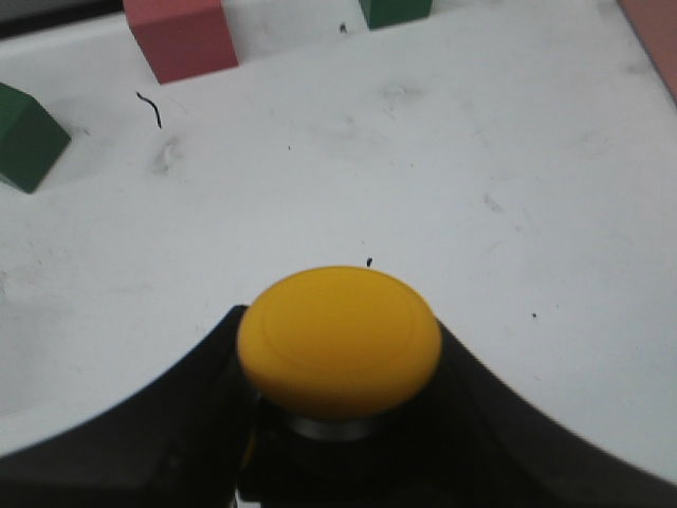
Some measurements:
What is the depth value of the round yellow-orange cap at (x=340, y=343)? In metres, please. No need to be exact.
About 0.09 metres
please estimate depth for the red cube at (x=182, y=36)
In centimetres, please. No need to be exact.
About 34 centimetres
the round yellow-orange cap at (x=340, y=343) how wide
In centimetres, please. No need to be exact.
About 4 centimetres
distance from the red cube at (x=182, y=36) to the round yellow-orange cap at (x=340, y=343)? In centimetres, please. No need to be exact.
About 31 centimetres
